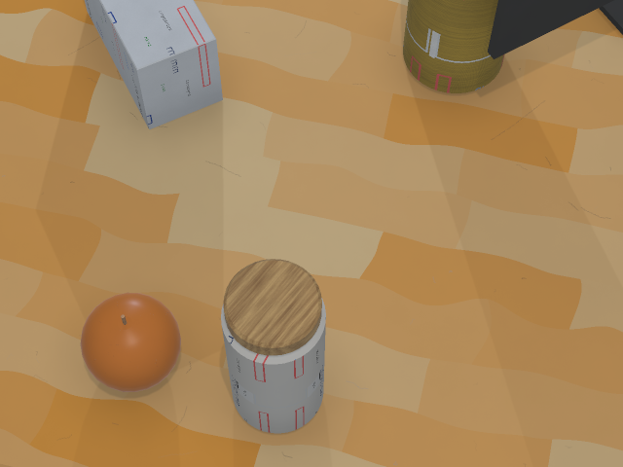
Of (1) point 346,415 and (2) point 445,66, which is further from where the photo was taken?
(2) point 445,66

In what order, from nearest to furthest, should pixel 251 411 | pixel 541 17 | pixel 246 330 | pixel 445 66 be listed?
pixel 246 330, pixel 251 411, pixel 541 17, pixel 445 66

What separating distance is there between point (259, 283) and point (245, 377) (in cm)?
6.5

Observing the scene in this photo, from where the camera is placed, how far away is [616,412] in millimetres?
809

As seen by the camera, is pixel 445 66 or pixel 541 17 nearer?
pixel 541 17

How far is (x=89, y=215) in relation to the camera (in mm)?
882

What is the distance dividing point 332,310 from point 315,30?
0.25m

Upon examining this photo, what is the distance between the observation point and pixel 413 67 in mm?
929

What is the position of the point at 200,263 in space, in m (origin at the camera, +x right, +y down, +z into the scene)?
(-0.081, 0.022, 0.863)

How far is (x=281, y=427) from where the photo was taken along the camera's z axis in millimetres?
785

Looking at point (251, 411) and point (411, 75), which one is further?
point (411, 75)

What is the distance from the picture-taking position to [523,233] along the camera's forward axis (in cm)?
87.5

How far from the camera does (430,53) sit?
89.6 cm

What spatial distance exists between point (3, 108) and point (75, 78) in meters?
0.06

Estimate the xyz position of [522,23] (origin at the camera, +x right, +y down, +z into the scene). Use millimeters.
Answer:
(146, -146, 826)

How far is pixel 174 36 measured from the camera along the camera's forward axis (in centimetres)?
86.5

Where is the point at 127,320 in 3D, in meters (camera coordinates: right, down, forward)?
(-0.120, 0.057, 0.773)

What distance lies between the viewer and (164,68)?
2.836 ft

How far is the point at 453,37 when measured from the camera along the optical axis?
86.9 cm

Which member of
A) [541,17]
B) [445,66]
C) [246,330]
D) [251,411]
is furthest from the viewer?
[445,66]

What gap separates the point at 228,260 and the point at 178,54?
0.15 meters

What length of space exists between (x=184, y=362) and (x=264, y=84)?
0.24 m

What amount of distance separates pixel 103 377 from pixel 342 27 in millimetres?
360
